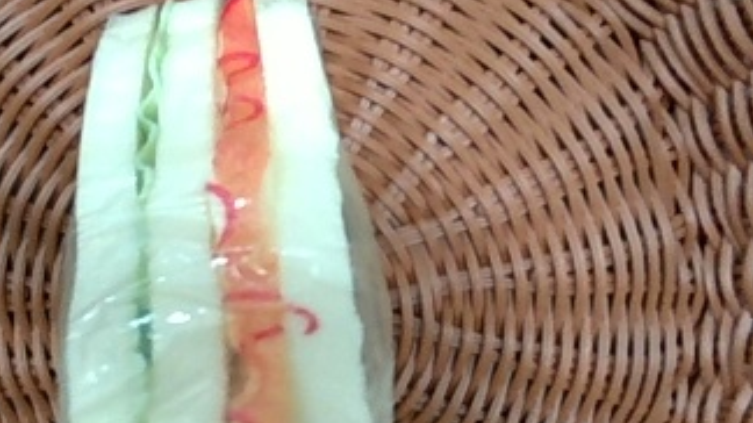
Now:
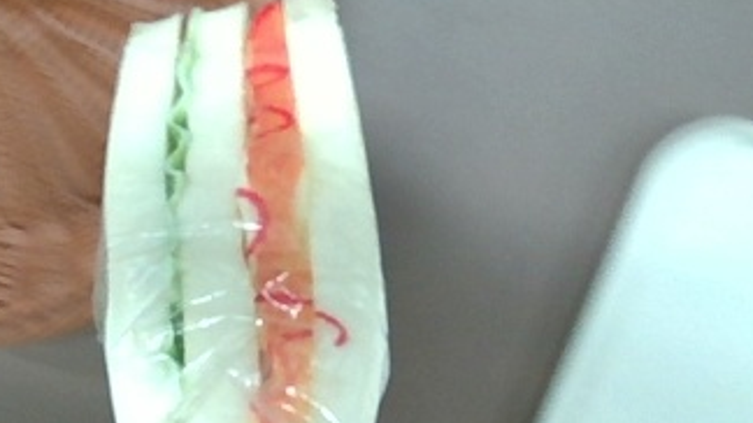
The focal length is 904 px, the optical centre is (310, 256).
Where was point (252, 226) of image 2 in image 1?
moved
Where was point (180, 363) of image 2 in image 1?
moved
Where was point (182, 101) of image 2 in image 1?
moved
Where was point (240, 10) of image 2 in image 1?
moved
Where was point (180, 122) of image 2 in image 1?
moved
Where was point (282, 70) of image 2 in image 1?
moved
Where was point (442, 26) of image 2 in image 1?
out of view
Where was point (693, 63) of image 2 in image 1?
out of view
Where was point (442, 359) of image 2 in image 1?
out of view
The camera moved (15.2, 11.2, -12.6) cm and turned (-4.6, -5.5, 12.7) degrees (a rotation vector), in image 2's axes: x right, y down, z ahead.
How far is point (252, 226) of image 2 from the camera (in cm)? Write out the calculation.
Same point in image 1: it moved, so can't triangulate
Depth ≈ 15.5 cm
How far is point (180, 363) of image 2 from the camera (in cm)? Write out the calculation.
Same point in image 1: it moved, so can't triangulate
Depth ≈ 14.4 cm
